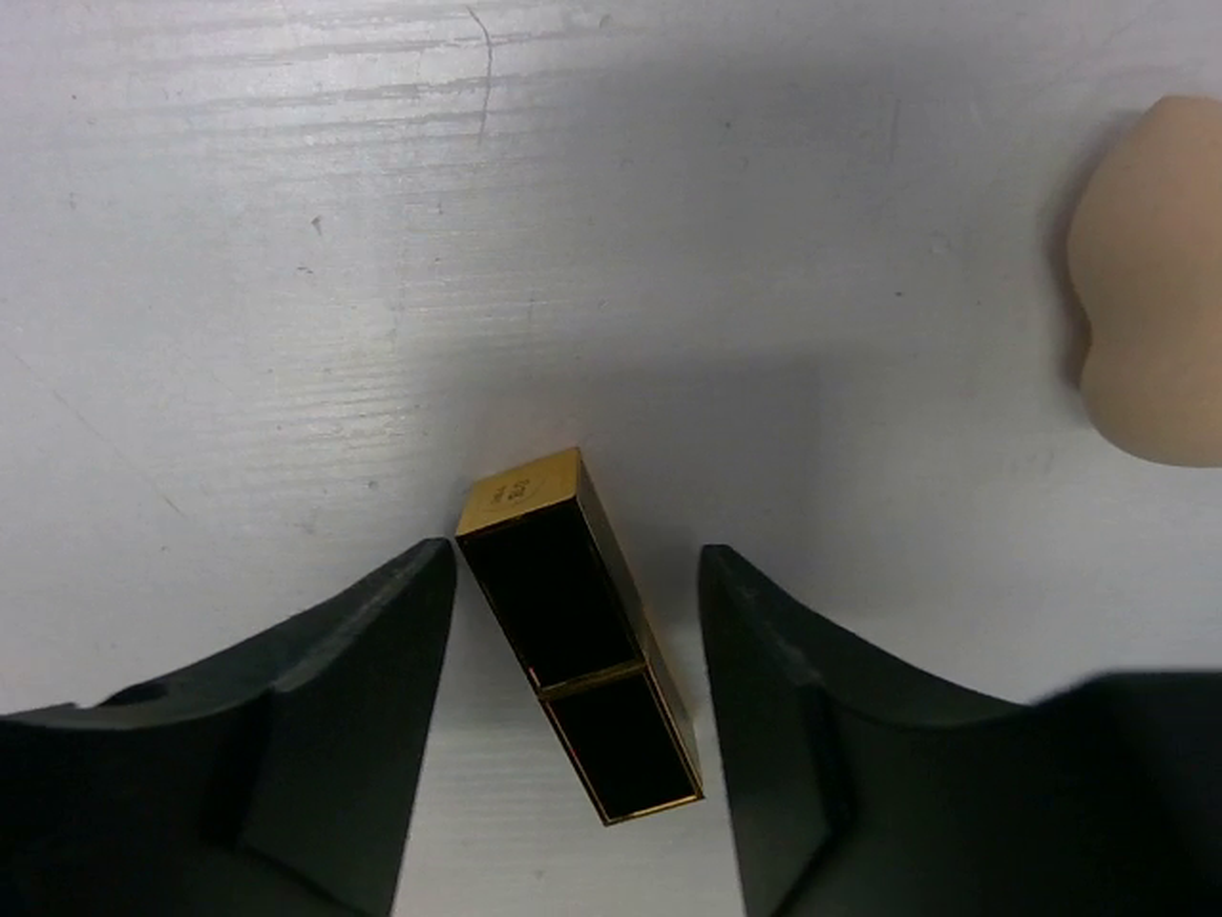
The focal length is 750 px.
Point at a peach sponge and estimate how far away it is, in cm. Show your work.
Location: (1152, 306)
Edges: (1143, 115), (1143, 459)
Apparent size = 459 - 115 = 344 px
Real size ≈ 5.3 cm
Depth = focal length * real size / apparent size = 750 * 5.3 / 344 = 11.6 cm
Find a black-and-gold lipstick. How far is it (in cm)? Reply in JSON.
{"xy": [583, 669], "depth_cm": 13.9}
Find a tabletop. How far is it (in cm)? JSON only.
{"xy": [230, 230], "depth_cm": 12.7}
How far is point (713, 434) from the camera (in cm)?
14.3
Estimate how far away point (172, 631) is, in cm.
15.9
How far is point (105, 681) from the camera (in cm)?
16.5
